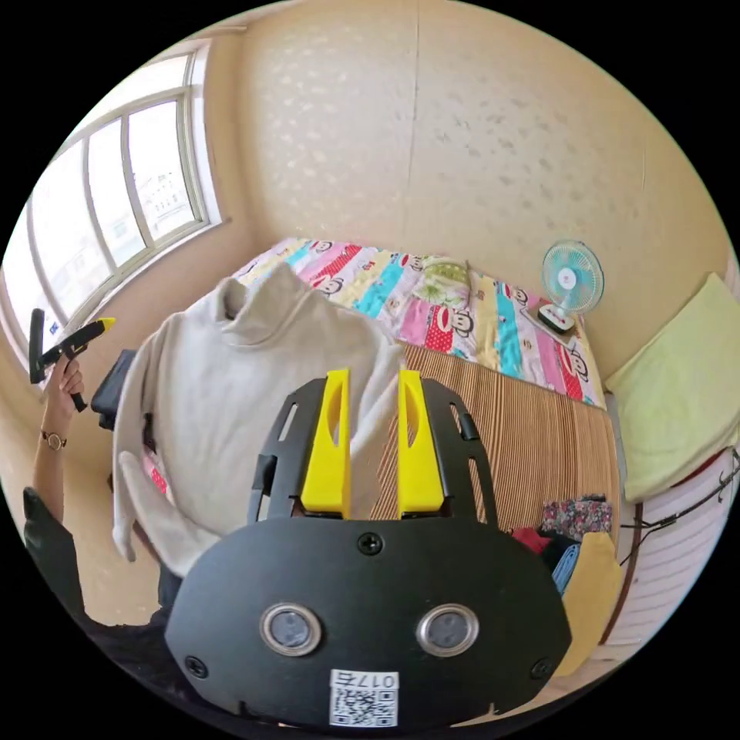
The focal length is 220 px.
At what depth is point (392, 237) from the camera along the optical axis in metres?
1.163

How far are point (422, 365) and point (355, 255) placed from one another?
2.876 feet

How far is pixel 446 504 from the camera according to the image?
2.34 inches

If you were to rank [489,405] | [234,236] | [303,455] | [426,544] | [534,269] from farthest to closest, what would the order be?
[234,236]
[534,269]
[489,405]
[303,455]
[426,544]

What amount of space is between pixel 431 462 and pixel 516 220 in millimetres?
1318

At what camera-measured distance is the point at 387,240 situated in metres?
1.194

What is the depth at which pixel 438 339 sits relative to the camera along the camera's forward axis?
0.822 metres

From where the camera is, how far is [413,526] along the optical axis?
0.048 m

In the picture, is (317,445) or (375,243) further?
(375,243)

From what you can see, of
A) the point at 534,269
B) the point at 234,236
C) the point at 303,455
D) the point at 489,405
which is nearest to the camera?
the point at 303,455

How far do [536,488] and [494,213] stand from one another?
1231mm

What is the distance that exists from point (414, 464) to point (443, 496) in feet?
0.050

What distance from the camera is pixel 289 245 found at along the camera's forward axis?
1320 millimetres

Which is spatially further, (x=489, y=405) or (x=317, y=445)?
(x=489, y=405)

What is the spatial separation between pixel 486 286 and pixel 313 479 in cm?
132.5

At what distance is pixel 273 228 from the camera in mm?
1372

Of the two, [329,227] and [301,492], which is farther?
[329,227]

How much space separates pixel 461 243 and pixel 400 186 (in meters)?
0.470

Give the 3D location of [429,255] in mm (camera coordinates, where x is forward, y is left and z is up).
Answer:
(1158, -381, 743)

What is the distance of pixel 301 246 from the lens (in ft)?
4.273

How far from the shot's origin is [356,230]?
1.211m

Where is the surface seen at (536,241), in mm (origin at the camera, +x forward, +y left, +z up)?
(795, -894, 721)

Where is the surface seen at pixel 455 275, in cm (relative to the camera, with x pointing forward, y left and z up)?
(99.0, -46.0, 53.0)
